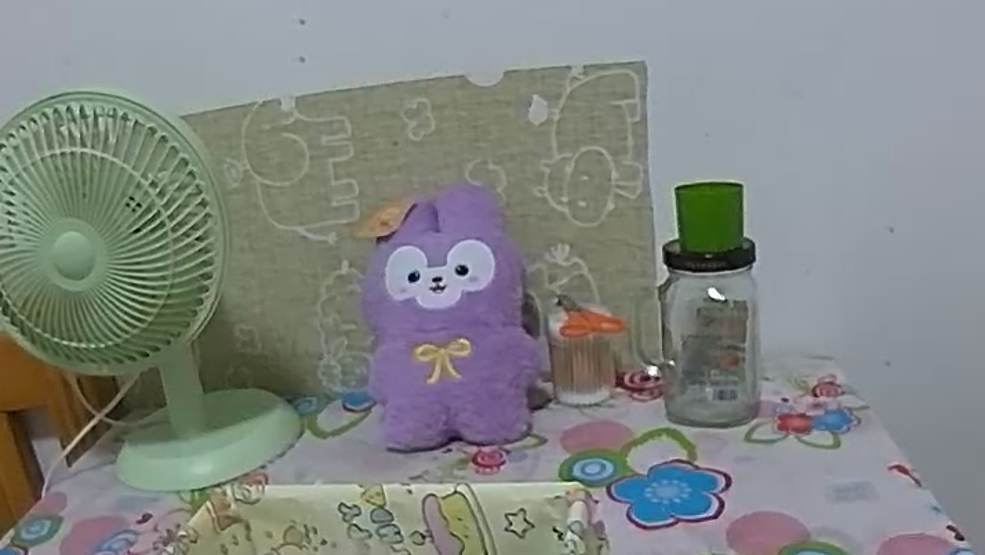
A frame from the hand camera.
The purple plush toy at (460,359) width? 124 millimetres, roughly.
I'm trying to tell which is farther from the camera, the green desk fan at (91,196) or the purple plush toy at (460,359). Probably the purple plush toy.
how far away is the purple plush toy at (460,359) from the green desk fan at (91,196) ~302 millimetres
